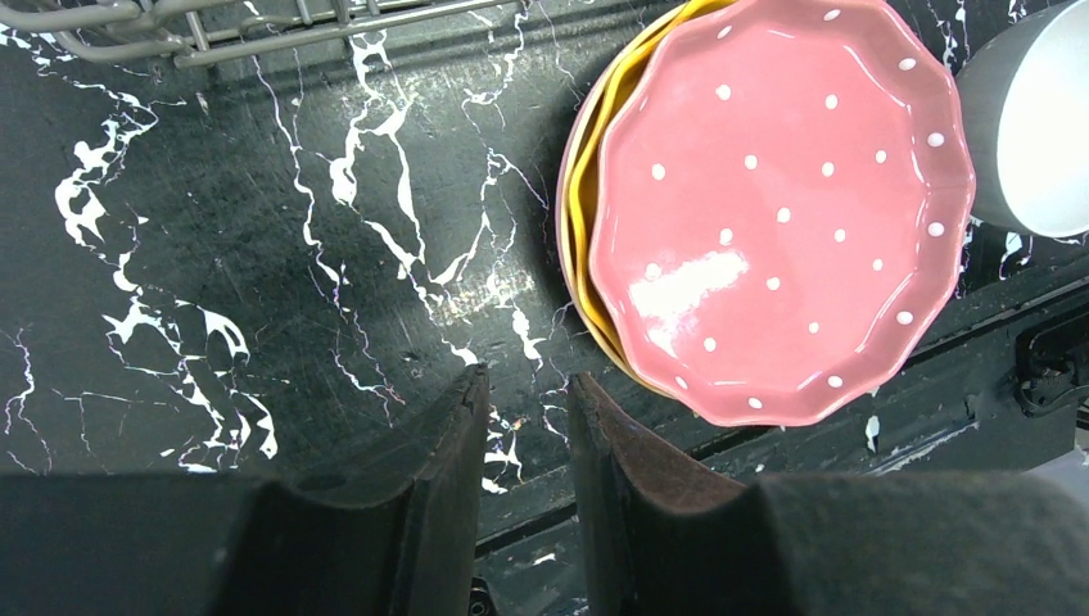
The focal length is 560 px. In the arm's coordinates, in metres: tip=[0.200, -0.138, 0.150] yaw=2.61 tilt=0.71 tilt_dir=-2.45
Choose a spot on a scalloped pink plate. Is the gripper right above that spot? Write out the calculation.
Scalloped pink plate: at (787, 176)
Where the gripper would land: (452, 290)
Gap right in the picture ≈ 0.150 m
Gap up in the picture ≈ 0.056 m
Picture right, in the arm's axes = (cos(yaw), sin(yaw)) = (cos(2.61), sin(2.61)) = (-0.862, 0.507)
Picture up, in the arm's axes = (-sin(yaw), cos(yaw)) = (-0.507, -0.862)
Move = gap right * picture right + gap up * picture up = 0.150 * (-0.862, 0.507) + 0.056 * (-0.507, -0.862) = (-0.158, 0.028) m
Target = tip + move = (0.200, -0.138) + (-0.158, 0.028) = (0.042, -0.110) m
Distance to move = sqrt((-0.158)^2 + 0.028^2) = 0.160 m
Lined up (within 0.02 m)? 0.160 >= 0.02, so no
